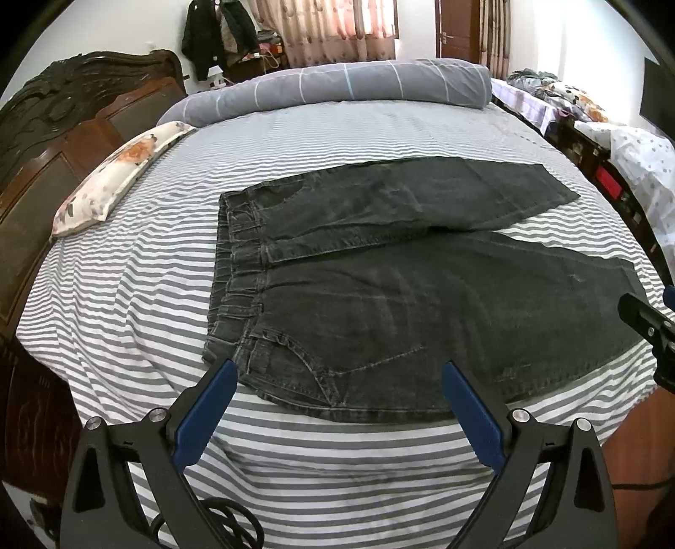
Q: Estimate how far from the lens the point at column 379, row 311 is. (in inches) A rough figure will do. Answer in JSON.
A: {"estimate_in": 11}
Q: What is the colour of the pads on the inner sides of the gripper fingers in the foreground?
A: The pads are dark blue.
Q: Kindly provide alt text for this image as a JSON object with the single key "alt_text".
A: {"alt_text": "Trousers laid flat on a bed in a bedroom, viewed from above a robotic gripper."}
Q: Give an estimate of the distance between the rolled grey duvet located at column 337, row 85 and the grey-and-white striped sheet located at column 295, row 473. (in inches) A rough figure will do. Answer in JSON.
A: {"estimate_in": 45}
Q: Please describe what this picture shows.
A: The picture shows a bedroom in which a pair of trousers lies spread out on a bed with a striped sheet, with a patterned pillow and a rolled bed covering nearby and robotic grippers visible at the edges of the frame.
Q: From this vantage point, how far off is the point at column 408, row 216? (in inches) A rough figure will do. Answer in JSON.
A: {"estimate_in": 13}
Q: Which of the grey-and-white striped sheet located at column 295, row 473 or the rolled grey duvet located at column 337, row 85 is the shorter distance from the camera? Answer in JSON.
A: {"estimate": "grey-and-white striped sheet"}
